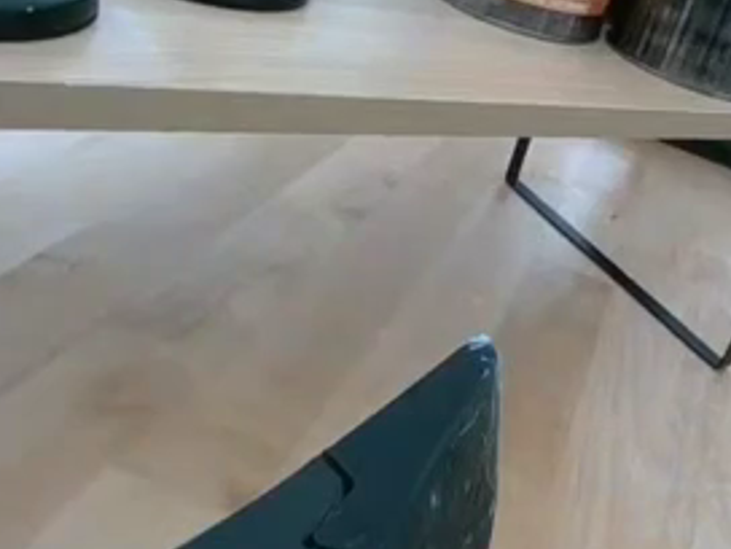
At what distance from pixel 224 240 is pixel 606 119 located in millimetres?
213

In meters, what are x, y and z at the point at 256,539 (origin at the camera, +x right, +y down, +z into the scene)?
(-0.007, 0.018, 0.065)

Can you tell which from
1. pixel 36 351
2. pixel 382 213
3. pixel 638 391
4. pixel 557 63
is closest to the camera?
pixel 557 63

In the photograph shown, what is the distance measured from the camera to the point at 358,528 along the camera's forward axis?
2.54 inches

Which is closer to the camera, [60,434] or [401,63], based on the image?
[401,63]

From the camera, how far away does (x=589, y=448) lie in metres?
0.358

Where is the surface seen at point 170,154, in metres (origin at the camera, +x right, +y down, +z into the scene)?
(-0.101, -0.065, 0.495)

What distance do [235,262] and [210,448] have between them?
0.394 feet

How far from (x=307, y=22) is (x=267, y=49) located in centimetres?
3.3

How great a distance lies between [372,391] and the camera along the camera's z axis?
36.3 centimetres

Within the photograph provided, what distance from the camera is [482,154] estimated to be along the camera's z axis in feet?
1.949

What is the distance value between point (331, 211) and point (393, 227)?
0.034 meters

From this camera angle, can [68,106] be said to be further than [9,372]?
No

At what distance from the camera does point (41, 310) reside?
14.41 inches

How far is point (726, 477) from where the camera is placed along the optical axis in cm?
35.9

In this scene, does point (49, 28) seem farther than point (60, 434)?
No

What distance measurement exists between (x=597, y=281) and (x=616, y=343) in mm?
60

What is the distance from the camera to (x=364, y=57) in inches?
10.36

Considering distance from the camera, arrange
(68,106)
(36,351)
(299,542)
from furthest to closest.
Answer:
(36,351), (68,106), (299,542)

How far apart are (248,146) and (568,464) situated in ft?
0.904

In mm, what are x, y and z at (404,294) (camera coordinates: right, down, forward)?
(20, 10, 427)

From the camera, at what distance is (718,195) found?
633 mm

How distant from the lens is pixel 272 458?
0.322 meters
